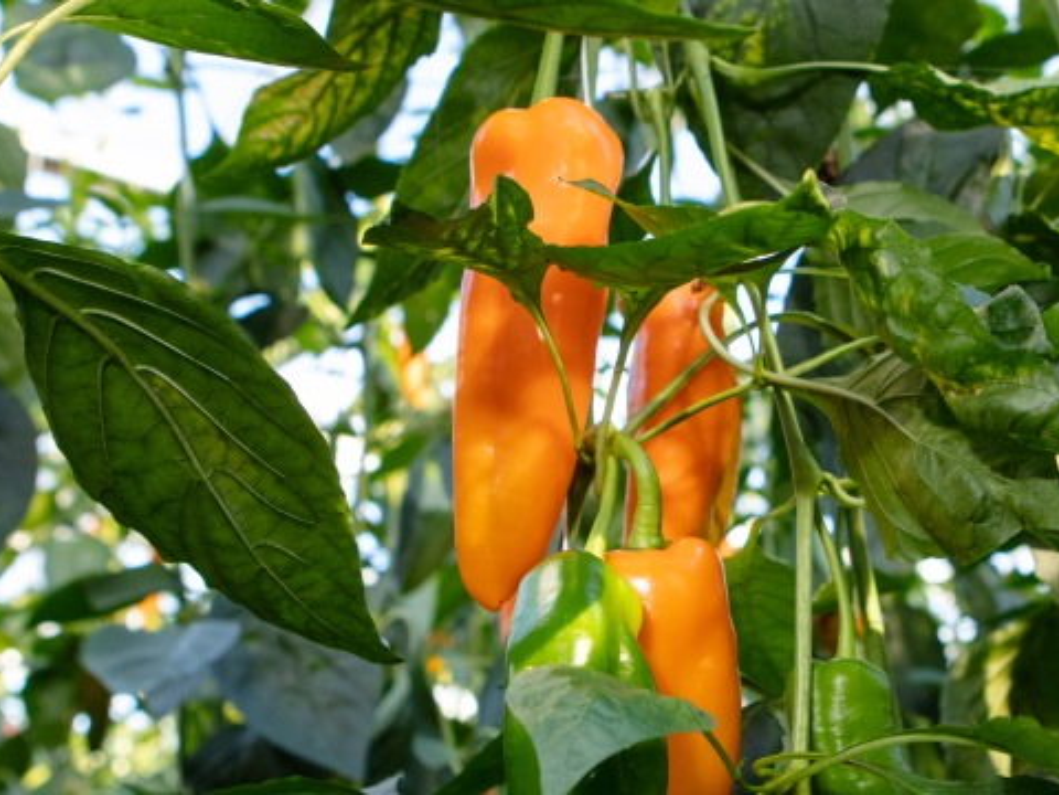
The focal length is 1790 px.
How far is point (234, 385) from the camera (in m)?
0.526
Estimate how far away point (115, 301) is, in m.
0.522
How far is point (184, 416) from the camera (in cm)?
53.9
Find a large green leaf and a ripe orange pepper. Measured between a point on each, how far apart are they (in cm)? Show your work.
Large green leaf: pixel (186, 433), depth: about 54.1 cm
Ripe orange pepper: pixel (515, 352), depth: about 55.8 cm
Difference across the image: about 10.0 cm
Depth difference = 55.8 - 54.1 = 1.7 cm
Distance = sqrt(difference across the image^2 + depth difference^2) = sqrt(10.0^2 + 1.7^2) = 10.1 cm
